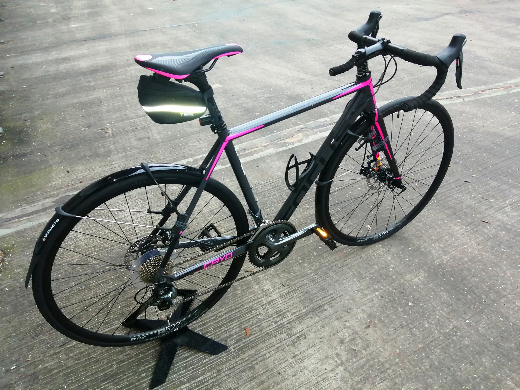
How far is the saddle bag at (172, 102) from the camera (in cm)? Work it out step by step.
Opposite edges: (137, 91), (206, 110)
True span ≈ 18.2 cm
Span in pixels = √((206 - 137)² + (110 - 91)²) = 72 px
Focal length ≈ 390 px
Distance from the camera = focal length × true span / span in pixels = 390 × 18.2 / 72 = 98.6 cm
